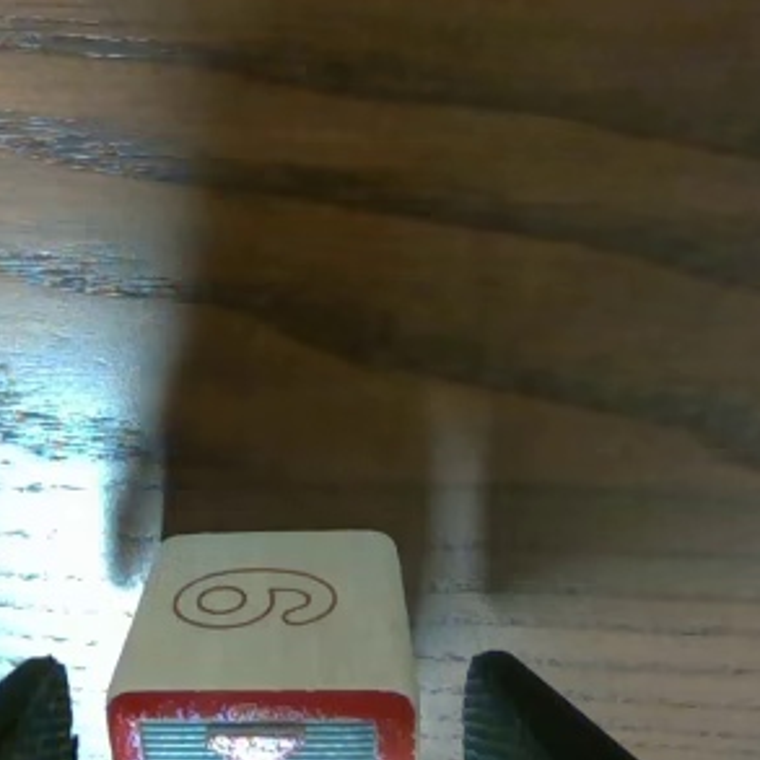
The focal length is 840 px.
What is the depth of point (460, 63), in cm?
8.5
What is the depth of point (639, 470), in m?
0.099
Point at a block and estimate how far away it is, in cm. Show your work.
Pixel: (260, 691)
Endpoints: (110, 708), (416, 708)
Apparent size = 416 − 110 = 306 px
Physical size ≈ 2.8 cm
Distance = focal length × physical size / apparent size = 840 × 2.8 / 306 = 7.7 cm
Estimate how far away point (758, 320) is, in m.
0.092
